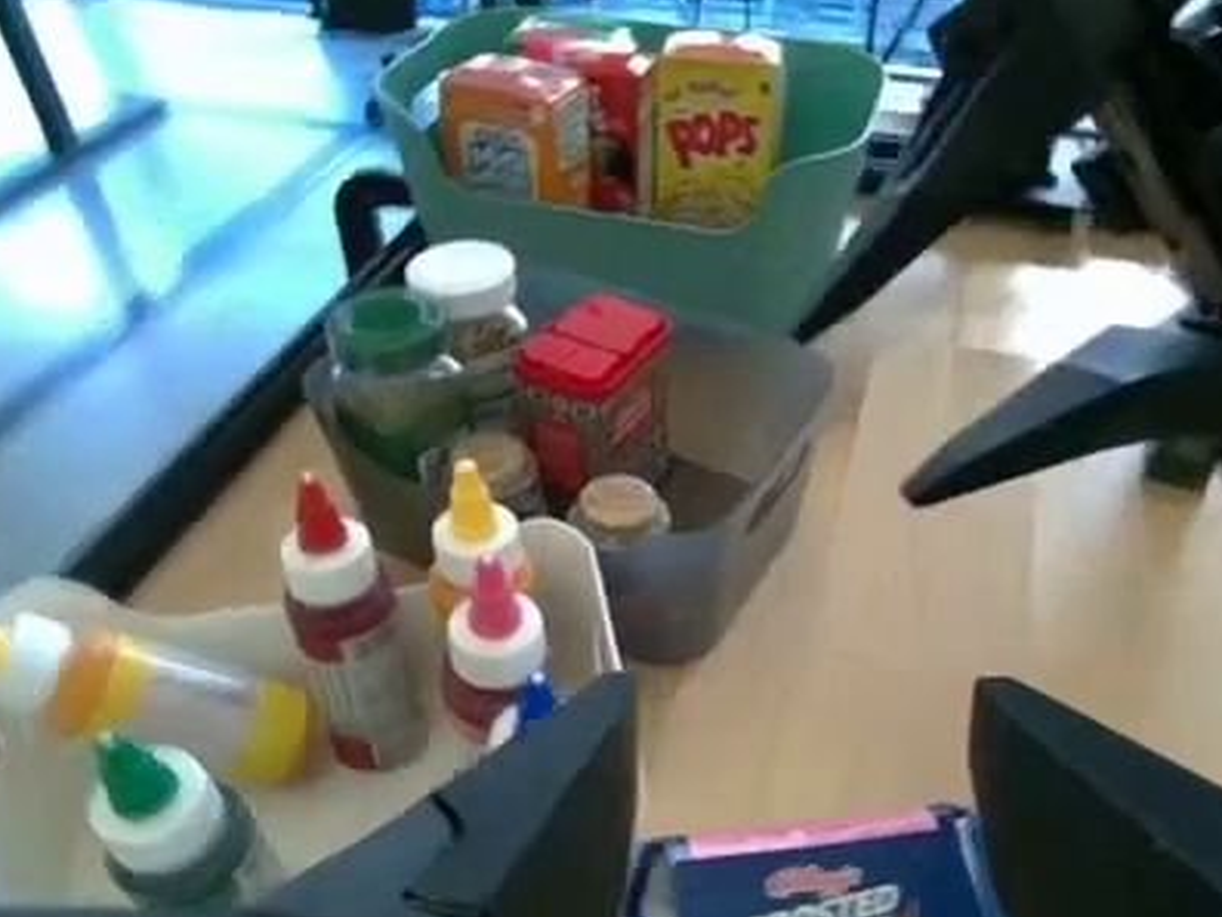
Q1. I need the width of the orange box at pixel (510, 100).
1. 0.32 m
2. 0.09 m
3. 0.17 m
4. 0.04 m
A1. 2.

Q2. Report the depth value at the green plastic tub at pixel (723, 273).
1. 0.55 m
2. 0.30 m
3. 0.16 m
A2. 1.

